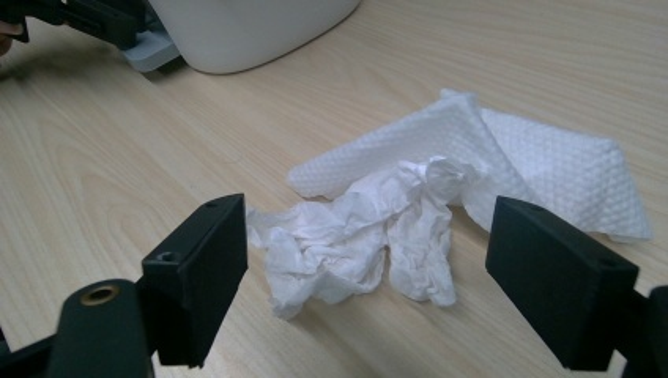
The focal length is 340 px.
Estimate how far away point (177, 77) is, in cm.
26.9
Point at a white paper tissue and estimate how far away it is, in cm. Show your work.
Pixel: (462, 153)
Endpoints: (267, 257), (614, 142)
Size in pixels = sqrt((614 - 267)^2 + (257 - 142)^2) = 366 px
Actual size: about 15.8 cm
Depth = focal length * actual size / size in pixels = 340 * 15.8 / 366 = 14.7 cm
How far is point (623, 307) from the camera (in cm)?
6.4
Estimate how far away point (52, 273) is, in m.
0.178
